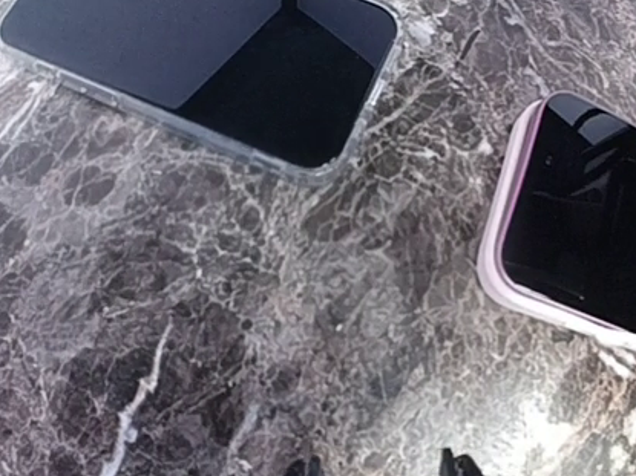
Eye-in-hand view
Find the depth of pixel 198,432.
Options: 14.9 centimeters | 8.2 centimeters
14.9 centimeters
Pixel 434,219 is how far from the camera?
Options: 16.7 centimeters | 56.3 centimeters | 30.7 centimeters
16.7 centimeters
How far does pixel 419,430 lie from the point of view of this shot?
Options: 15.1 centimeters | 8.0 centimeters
15.1 centimeters
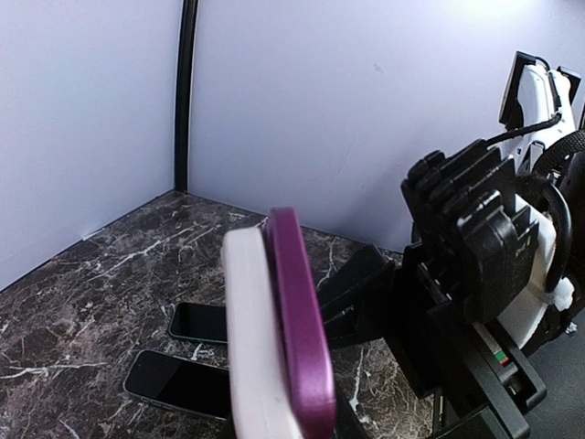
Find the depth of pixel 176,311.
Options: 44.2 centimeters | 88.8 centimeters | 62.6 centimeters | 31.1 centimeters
44.2 centimeters
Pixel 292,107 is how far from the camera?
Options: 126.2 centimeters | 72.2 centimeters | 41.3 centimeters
72.2 centimeters
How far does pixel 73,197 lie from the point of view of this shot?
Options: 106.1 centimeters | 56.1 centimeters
56.1 centimeters
